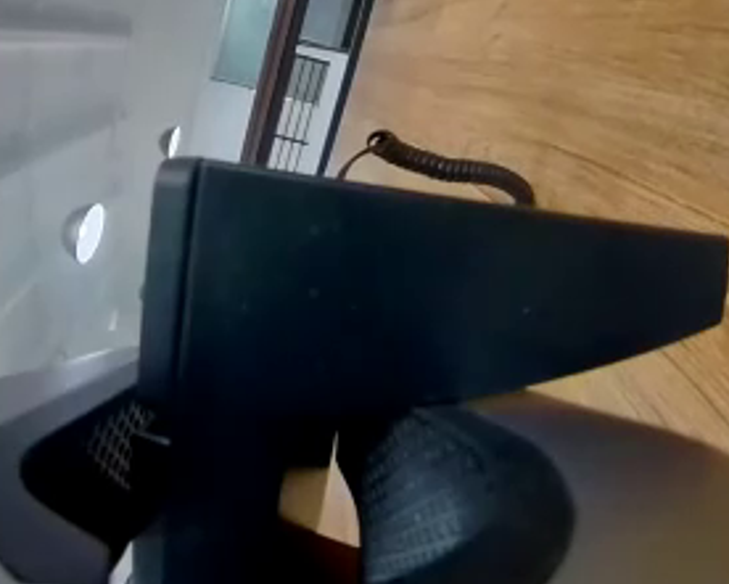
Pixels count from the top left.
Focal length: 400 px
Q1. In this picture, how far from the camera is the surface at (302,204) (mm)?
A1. Approximately 72 mm.

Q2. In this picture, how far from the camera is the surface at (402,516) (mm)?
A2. Approximately 99 mm.

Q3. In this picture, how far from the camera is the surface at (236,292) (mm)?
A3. Approximately 73 mm.

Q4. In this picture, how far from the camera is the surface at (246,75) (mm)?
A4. Approximately 4885 mm.

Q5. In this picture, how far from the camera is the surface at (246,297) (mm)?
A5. Approximately 74 mm.

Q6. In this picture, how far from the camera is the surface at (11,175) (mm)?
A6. Approximately 2568 mm.

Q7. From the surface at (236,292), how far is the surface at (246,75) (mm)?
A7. Approximately 5896 mm.

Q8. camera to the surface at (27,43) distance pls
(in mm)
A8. Approximately 2105 mm.

